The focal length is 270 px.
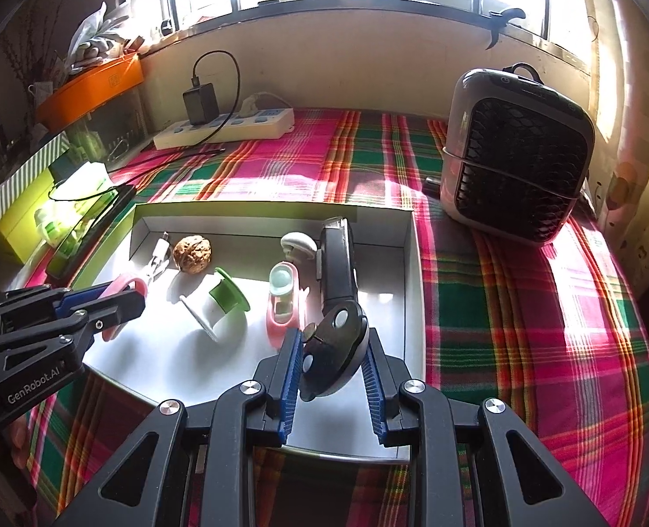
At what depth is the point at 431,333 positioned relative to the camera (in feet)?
0.493

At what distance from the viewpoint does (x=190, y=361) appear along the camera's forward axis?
0.144m

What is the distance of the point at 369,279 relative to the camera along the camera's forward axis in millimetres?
177

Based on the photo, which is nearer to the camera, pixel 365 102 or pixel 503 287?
pixel 503 287

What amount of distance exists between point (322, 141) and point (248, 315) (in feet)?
0.862

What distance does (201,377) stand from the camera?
0.137 m

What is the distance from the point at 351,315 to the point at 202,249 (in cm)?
12.9

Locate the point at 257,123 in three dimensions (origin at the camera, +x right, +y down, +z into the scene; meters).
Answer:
(-0.096, -0.200, 0.340)

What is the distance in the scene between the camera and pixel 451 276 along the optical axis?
17.7 centimetres

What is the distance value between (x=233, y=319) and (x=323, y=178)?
6.72 inches

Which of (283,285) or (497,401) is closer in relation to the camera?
(497,401)

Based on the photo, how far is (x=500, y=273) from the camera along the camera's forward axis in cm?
17.4

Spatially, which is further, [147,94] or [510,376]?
[147,94]

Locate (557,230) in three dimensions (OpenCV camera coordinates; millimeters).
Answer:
(187, -27, 156)

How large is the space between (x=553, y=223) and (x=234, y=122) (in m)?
0.419

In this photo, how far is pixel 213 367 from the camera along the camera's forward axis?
0.142 m

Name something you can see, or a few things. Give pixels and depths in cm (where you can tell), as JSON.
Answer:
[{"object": "shallow white tray", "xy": [410, 281]}, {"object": "charger", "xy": [200, 105], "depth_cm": 34.7}, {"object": "walnut", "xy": [192, 253], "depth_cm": 17.6}, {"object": "pink clip", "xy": [283, 300], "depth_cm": 14.6}, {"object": "small heater", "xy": [519, 158], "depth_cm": 14.0}, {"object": "black round gadget", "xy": [335, 342], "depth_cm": 10.1}]

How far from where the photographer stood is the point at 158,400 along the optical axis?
126mm
